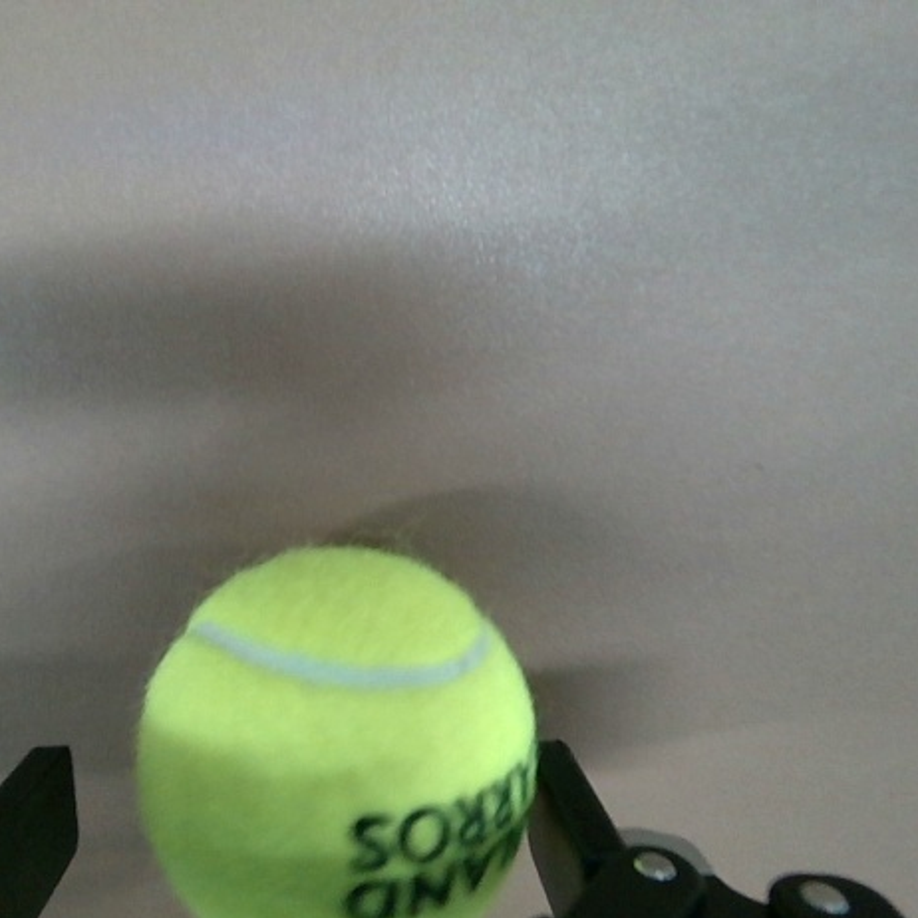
- What's the planar correction from the current tool axis to the ball at (x=338, y=746), in centimeters?
= right 0.8 and up 2.8
